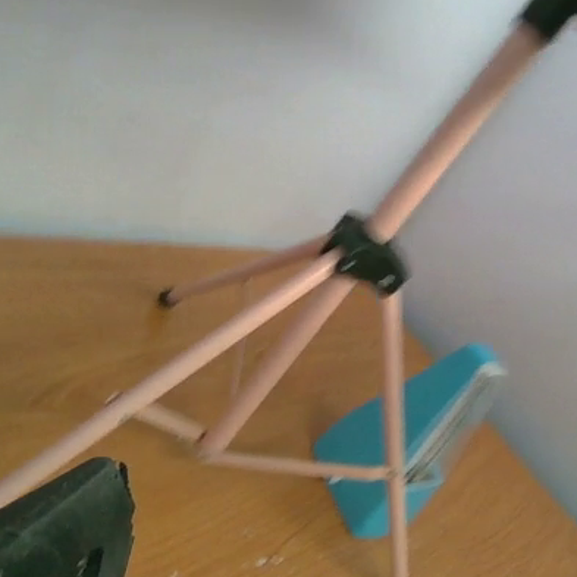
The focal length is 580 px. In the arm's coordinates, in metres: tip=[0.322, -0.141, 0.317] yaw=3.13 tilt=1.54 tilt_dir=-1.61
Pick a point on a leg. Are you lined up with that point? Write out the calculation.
Leg: at (394, 394)
Going straight down, the gripper lands: below the image
Error right in the image ≈ 0.112 m
Error up in the image ≈ 0.254 m
Image right, in the arm's axes = (cos(yaw), sin(yaw)) = (cos(3.13), sin(3.13)) = (-1.000, 0.012)
Image up, in the arm's axes = (-sin(yaw), cos(yaw)) = (-0.012, -1.000)
Move = error right × image right + error up × image up = 0.112 × (-1.000, 0.012) + 0.254 × (-0.012, -1.000) = (-0.115, -0.253) m
Goal = tip + move = (0.322, -0.141) + (-0.115, -0.253) = (0.207, -0.394) m
Length of the move = √((-0.115)² + (-0.253)²) = 0.278 m
Lined up (within 0.02 m)? 0.278 ≥ 0.02, so no
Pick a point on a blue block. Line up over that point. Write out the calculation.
Blue block: at (432, 391)
Going straight down, the gripper lands: below the image
Error right in the image ≈ 0.181 m
Error up in the image ≈ 0.344 m
Image right, in the arm's axes = (cos(yaw), sin(yaw)) = (cos(3.13), sin(3.13)) = (-1.000, 0.012)
Image up, in the arm's axes = (-sin(yaw), cos(yaw)) = (-0.012, -1.000)
Move = error right × image right + error up × image up = 0.181 × (-1.000, 0.012) + 0.344 × (-0.012, -1.000) = (-0.185, -0.342) m
Goal = tip + move = (0.322, -0.141) + (-0.185, -0.342) = (0.137, -0.483) m
Length of the move = √((-0.185)² + (-0.342)²) = 0.389 m
Lined up before the move (within 0.02 m)? 0.389 ≥ 0.02, so no
